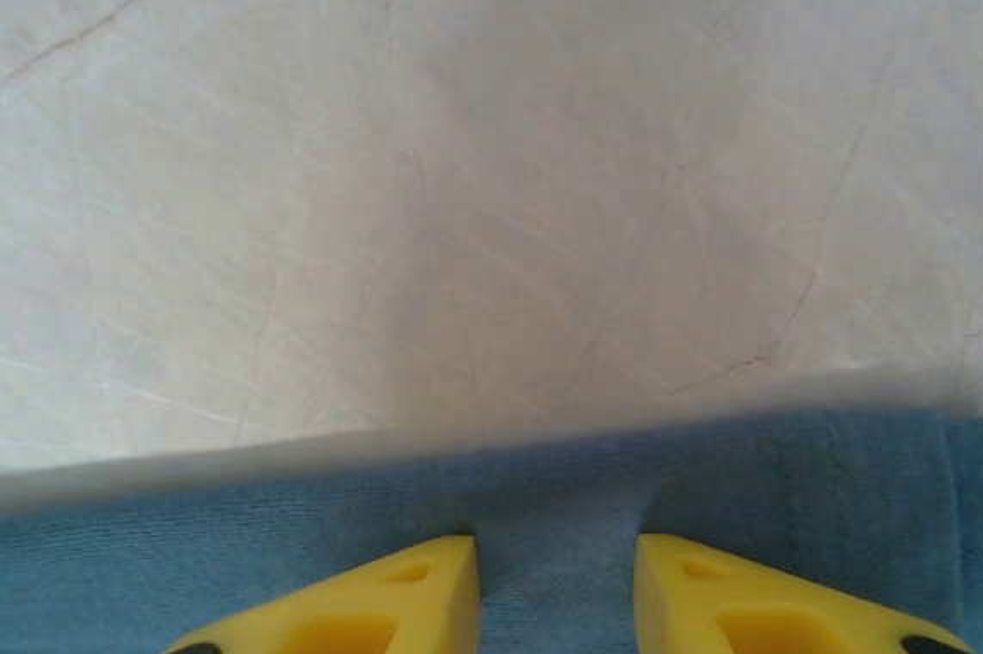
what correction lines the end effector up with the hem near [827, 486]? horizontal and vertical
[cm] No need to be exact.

right 3 cm and up 2 cm

